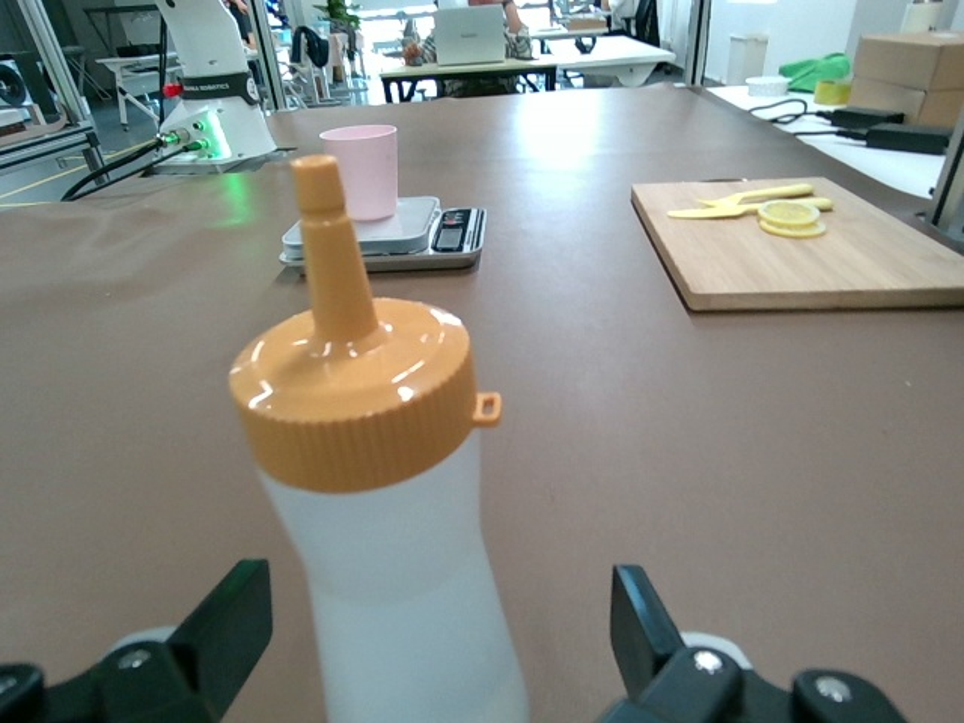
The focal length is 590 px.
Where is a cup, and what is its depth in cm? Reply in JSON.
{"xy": [363, 149], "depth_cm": 55.0}
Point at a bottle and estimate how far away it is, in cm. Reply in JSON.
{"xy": [363, 410], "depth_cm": 10.7}
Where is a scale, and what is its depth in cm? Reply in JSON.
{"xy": [427, 237], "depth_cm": 56.9}
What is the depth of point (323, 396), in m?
0.110
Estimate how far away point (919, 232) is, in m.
0.539
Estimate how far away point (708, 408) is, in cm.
35.7
